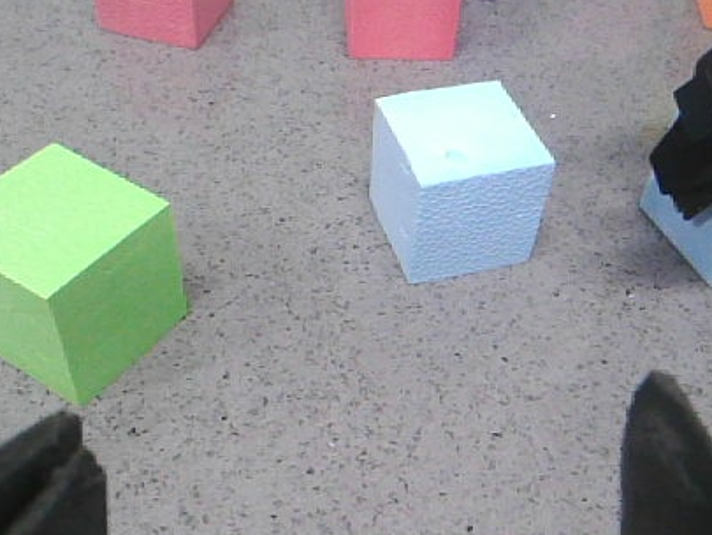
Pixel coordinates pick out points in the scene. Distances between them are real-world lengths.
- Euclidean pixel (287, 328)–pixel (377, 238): 6.9 cm.
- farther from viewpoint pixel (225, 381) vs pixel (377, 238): Pixel (377, 238).
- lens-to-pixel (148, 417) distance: 32.9 cm.
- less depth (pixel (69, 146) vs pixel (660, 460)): Pixel (660, 460).
